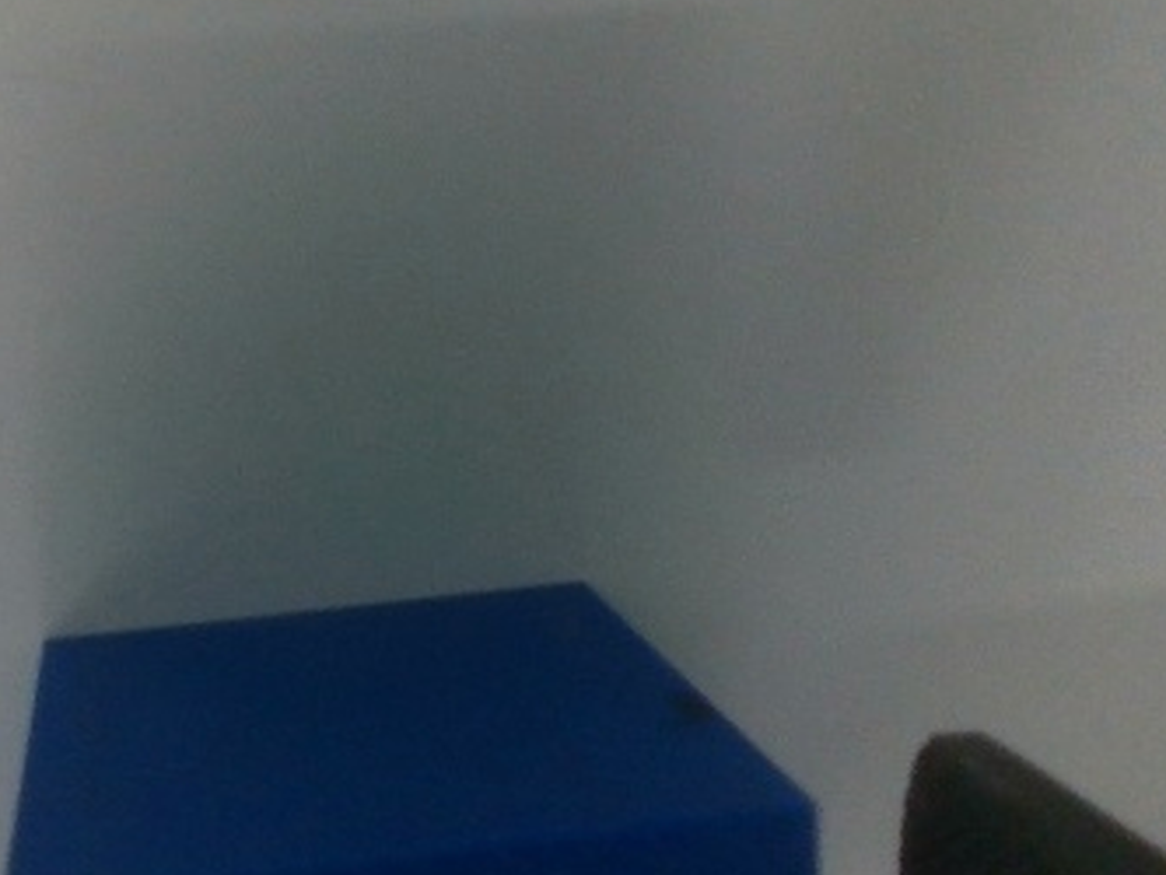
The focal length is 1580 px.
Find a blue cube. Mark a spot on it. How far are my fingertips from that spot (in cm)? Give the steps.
Where the fingertips would meet: pixel (441, 851), depth ≈ 11.9 cm
Blue cube: pixel (418, 852), depth ≈ 10.1 cm
Ahead = object depth - fingertip depth = 10.1 - 11.9 = -1.8 cm
Right of the fingertips ≈ -0.2 cm
Down from the fingertips ≈ -0.4 cm
Distance = √(ahead² + right² + down²) = √((-1.8)² + (-0.2)² + (-0.4)²) = 1.9 cm
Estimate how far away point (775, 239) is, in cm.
14.1
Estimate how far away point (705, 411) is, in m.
0.142
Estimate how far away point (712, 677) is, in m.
0.147
